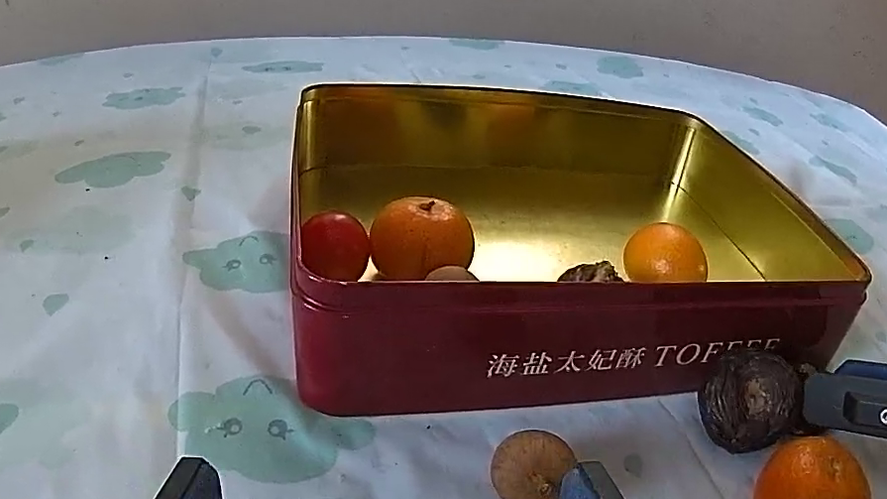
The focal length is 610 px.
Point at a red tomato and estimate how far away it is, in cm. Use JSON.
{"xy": [333, 243], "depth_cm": 23.1}
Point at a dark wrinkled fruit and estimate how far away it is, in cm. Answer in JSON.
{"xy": [751, 400], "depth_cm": 18.3}
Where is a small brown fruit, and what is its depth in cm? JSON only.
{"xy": [531, 462], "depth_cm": 16.1}
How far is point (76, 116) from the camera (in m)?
0.39
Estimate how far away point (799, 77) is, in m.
0.80
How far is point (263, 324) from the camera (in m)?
0.23
